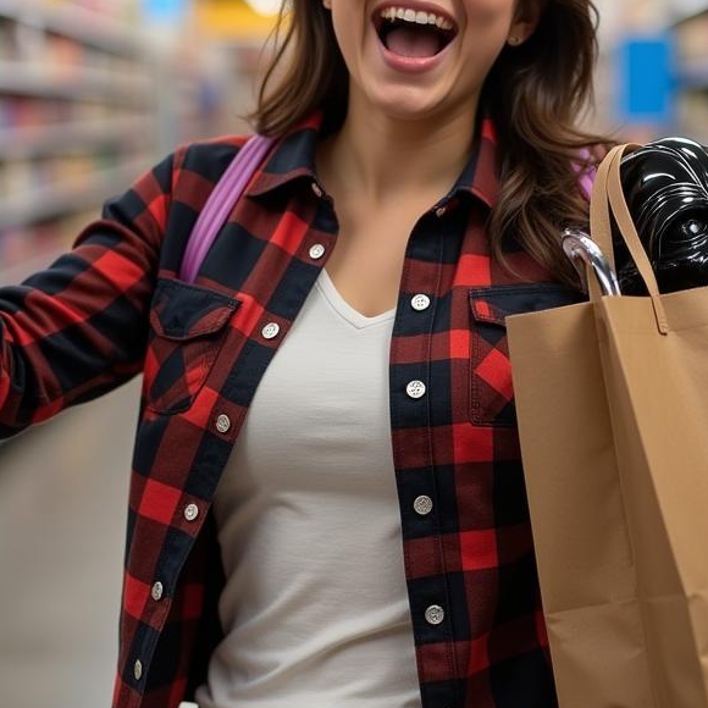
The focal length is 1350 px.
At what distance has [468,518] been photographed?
135 centimetres

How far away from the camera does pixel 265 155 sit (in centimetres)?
161

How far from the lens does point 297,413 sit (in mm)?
1407

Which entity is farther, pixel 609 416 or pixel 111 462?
pixel 111 462

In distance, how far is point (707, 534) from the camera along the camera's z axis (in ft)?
3.66

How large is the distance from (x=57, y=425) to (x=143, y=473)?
7091mm

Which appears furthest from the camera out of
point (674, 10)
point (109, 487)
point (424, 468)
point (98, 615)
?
point (674, 10)

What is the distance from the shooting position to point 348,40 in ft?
5.06

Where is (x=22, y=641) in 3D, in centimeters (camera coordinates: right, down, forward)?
(-113, 98, 476)

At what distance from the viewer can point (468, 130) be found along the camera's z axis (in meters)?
1.62

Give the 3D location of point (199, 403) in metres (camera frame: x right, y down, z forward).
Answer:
(-0.16, 0.05, 1.44)

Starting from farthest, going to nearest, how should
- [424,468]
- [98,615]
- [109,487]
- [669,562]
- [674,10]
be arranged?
[674,10] → [109,487] → [98,615] → [424,468] → [669,562]

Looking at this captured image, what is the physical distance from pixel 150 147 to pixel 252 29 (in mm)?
10472

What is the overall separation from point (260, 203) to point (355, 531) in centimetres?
40

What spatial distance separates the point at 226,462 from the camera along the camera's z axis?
1423 millimetres

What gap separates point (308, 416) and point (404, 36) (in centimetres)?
47

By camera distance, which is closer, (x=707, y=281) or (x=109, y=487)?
(x=707, y=281)

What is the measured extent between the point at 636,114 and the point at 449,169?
286 inches

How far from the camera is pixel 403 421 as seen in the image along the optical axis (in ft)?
4.45

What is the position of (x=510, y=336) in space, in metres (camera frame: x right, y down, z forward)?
(0.14, -0.02, 1.19)

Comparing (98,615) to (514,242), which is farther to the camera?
(98,615)

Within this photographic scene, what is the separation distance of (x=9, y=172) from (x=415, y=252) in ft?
23.1

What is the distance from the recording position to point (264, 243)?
152 cm
